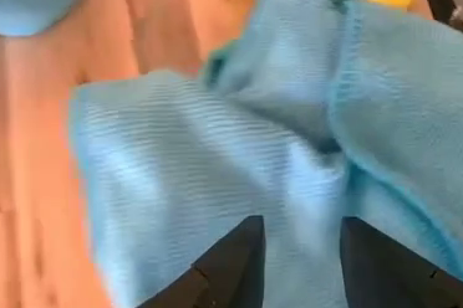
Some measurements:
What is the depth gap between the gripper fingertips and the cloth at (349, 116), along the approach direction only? approximately 33 millimetres
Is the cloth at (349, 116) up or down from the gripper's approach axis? up
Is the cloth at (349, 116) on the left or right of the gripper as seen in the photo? right
